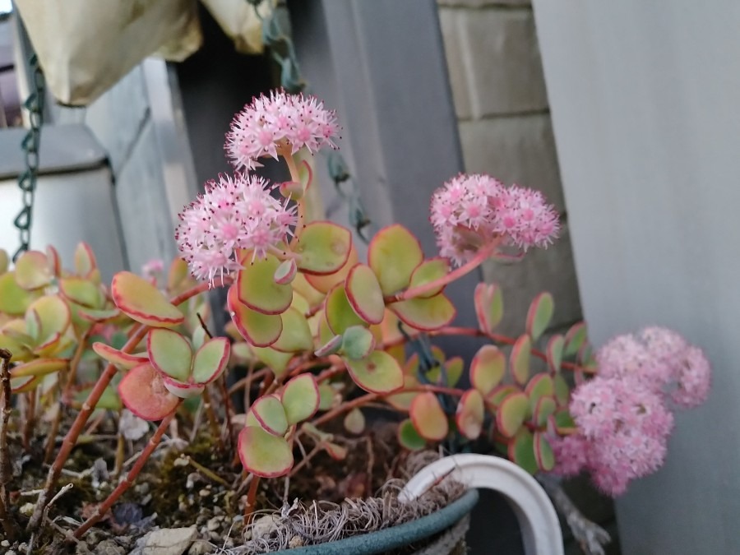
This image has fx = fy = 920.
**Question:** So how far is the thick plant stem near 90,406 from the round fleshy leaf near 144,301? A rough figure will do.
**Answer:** 5 centimetres

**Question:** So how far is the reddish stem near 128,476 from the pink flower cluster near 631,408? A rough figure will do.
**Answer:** 19 centimetres

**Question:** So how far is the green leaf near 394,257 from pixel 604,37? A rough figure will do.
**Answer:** 19 centimetres

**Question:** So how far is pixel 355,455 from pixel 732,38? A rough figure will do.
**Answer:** 24 centimetres

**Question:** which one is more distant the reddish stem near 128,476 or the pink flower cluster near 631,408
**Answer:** the pink flower cluster

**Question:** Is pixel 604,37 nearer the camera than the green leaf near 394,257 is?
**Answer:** no

